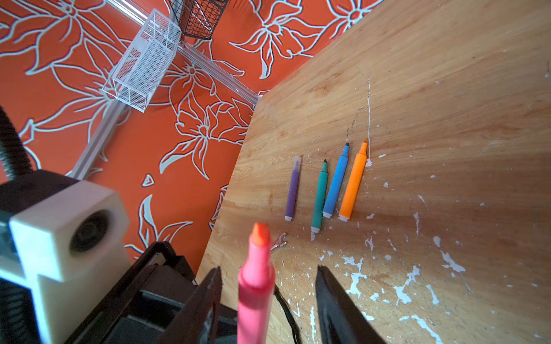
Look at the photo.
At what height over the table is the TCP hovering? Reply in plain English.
The fingertips are 0.189 metres off the table.

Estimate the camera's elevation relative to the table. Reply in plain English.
The camera is 0.252 metres above the table.

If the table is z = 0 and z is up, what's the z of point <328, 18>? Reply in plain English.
Point <328, 18> is 0.039 metres above the table.

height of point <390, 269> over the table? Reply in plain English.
Point <390, 269> is 0.000 metres above the table.

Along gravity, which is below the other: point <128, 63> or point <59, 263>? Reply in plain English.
The one that's lower is point <59, 263>.

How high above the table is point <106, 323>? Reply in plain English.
Measured up from the table, point <106, 323> is at 0.240 metres.

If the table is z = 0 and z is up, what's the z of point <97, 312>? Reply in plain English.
Relative to the table, the height of point <97, 312> is 0.246 metres.

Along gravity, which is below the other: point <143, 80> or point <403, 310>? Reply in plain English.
Of point <143, 80> and point <403, 310>, point <403, 310> is lower.

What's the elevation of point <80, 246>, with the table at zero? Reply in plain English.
Measured up from the table, point <80, 246> is at 0.265 metres.

